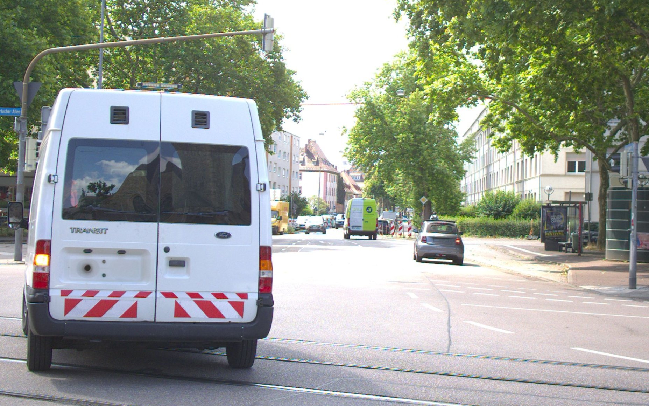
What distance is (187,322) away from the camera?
362 inches

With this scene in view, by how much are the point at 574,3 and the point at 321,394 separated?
27.5 m

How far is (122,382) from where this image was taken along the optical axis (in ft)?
31.0

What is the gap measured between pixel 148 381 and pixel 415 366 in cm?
268

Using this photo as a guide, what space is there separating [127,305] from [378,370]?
2698 mm

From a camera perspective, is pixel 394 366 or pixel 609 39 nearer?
pixel 394 366

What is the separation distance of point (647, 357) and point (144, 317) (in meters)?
5.86

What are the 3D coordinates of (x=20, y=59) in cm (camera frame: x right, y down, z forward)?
(-1173, -549, 4619)

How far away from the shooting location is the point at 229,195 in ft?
38.4

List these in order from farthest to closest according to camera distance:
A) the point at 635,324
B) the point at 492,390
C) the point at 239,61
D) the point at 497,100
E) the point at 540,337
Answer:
1. the point at 239,61
2. the point at 497,100
3. the point at 635,324
4. the point at 540,337
5. the point at 492,390

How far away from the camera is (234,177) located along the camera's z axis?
9.65m

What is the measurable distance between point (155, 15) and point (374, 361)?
61.2 meters

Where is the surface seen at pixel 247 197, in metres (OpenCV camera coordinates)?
(-0.63, -0.05, 9.89)

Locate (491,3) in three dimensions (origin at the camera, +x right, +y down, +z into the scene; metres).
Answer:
(4.30, -5.11, 30.90)

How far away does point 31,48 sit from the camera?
152 feet

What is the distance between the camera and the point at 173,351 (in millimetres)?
9784

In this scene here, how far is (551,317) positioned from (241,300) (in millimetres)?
8927

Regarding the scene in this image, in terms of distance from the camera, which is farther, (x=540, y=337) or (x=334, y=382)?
(x=540, y=337)

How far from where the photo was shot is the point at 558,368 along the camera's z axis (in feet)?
36.7

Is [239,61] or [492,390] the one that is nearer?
[492,390]

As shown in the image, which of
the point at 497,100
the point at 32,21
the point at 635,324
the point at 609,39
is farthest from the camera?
the point at 497,100

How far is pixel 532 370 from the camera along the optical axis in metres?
11.0

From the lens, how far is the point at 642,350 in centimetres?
1320
